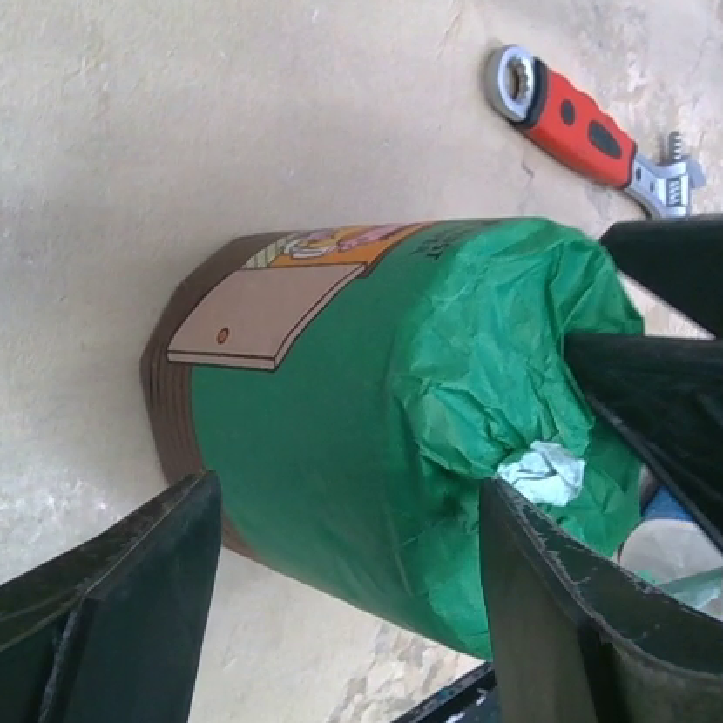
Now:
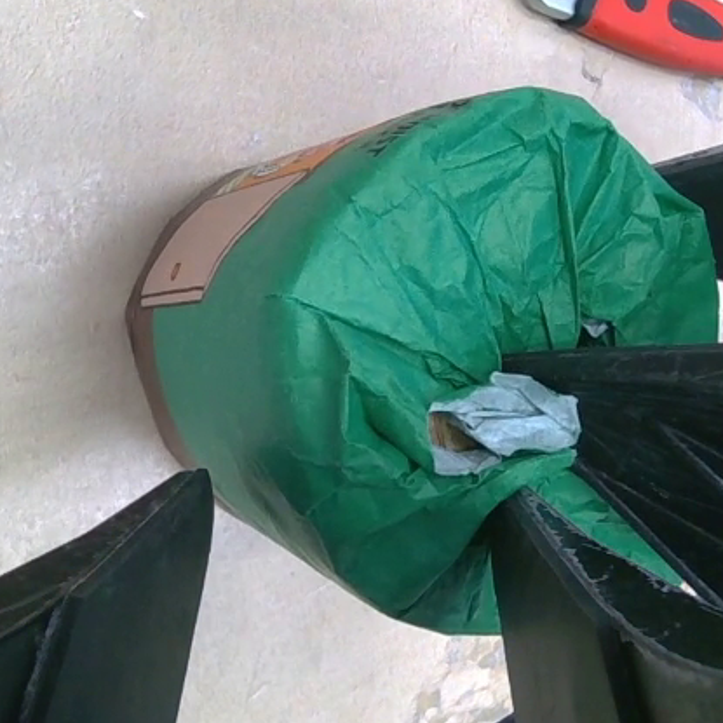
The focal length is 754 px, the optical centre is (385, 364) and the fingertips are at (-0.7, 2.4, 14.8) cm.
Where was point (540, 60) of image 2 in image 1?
[495, 149]
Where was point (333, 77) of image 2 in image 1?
[353, 135]
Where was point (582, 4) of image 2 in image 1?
[532, 112]
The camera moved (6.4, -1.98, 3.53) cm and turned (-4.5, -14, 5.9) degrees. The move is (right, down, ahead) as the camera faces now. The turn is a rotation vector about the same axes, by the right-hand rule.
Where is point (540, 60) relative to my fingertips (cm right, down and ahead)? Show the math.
In image 1: (495, 149)
Lens distortion: small
With the camera's turn undone = (495, 149) rotated by (4.5, 14, -5.9) degrees = (671, 45)
Parallax in x = 671 − 540 = 131 px
Pixels from centre = 671 − 385 = 286 px
Depth = (focal length × move right − pixels from centre × move ahead) ÷ parallax = (754 × 6.4 − 286 × 3.53) ÷ 131 = (4825.6 − 1009.58) ÷ 131 = 3816.02 ÷ 131 = 29.1 cm
Right of the camera = (x − centre x) × depth ÷ focal length = (540 − 385) × 29.1 ÷ 754 = 6.0 cm
Down from the camera = (y − centre y) × depth ÷ focal length = (60 − 364) × 29.1 ÷ 754 = -11.7 cm
From the fingertips = (right, down, depth) − fingertips = (6.0, -11.7, 29.1) − (-0.7, 2.4, 14.8) = (6.7, -14.1, 14.3) cm
Between the fingers? no
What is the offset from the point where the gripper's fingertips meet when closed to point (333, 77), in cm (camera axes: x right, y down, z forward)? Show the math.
In image 1: (353, 135)
Lens distortion: small
With the camera's turn undone = (353, 135) rotated by (4.5, 14, -5.9) degrees = (513, 59)
Parallax in x = 513 − 333 = 180 px
Pixels from centre = 513 − 385 = 128 px
Depth = (focal length × move right − pixels from centre × move ahead) ÷ parallax = (754 × 6.4 − 128 × 3.53) ÷ 180 = (4825.6 − 451.84) ÷ 180 = 4373.76 ÷ 180 = 24.3 cm
Right of the camera = (x − centre x) × depth ÷ focal length = (333 − 385) × 24.3 ÷ 754 = -1.7 cm
Down from the camera = (y − centre y) × depth ÷ focal length = (77 − 364) × 24.3 ÷ 754 = -9.2 cm
From the fingertips = (right, down, depth) − fingertips = (-1.7, -9.2, 24.3) − (-0.7, 2.4, 14.8) = (-1.0, -11.6, 9.5) cm
Between the fingers? no
